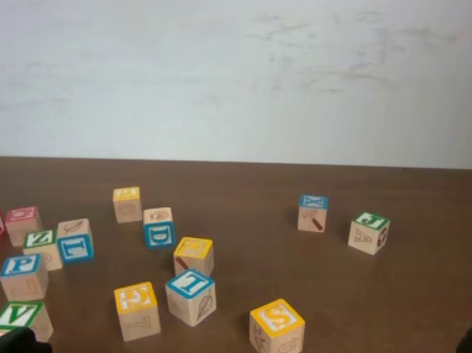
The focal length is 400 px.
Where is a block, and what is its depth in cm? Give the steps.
Position in the image: (276, 320)
Opposite edges: (252, 343), (301, 318)
Size in pixels = √((301 - 252)² + (343 - 318)²) = 55 px
Actual size ≈ 4.3 cm
Distance = focal length × actual size / size in pixels = 400 × 4.3 / 55 = 31.3 cm
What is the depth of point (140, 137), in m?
0.64
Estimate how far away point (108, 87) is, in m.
0.60
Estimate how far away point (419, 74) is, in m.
0.56
